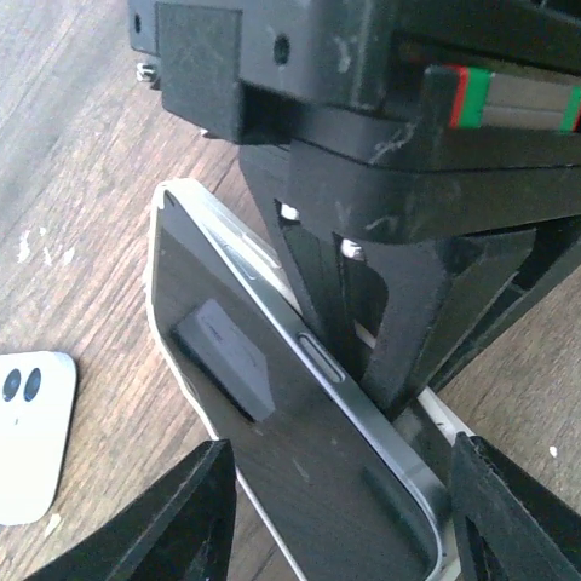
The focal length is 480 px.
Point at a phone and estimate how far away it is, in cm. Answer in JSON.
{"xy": [11, 402], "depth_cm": 22.3}
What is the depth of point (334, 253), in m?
0.117
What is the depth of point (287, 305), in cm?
12.9
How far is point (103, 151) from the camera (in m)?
0.278
